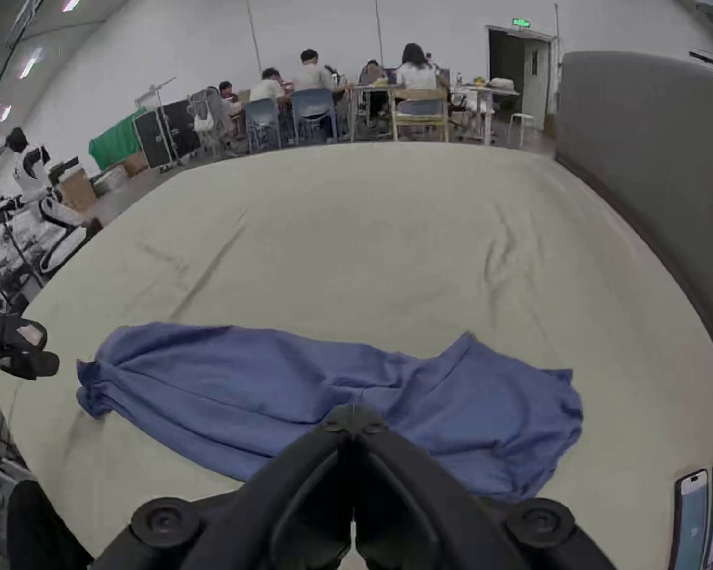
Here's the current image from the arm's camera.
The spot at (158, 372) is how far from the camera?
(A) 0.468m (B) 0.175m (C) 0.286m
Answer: C
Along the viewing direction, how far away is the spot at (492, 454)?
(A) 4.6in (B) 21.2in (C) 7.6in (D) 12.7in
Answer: C
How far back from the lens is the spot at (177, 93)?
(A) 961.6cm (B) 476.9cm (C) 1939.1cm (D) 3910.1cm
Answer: B
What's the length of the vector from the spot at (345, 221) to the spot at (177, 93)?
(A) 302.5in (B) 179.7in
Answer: A
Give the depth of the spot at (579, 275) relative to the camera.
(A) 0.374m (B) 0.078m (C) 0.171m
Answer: A
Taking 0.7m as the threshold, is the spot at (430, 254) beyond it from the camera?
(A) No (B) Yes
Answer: A
